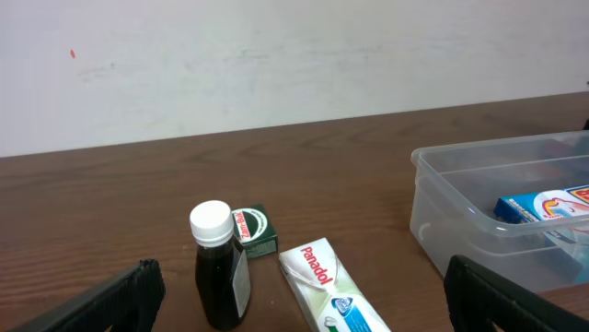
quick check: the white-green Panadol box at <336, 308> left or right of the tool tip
right
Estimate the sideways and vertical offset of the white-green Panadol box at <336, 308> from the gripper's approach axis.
1.2 inches to the right / 5.1 inches down
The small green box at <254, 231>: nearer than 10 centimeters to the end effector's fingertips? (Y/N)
N
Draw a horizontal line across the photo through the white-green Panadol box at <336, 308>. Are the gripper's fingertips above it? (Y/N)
Y
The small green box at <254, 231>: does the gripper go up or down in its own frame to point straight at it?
down
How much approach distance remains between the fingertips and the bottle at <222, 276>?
3.6 inches
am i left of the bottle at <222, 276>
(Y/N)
N
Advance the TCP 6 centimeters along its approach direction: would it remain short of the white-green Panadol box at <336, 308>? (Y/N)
Y
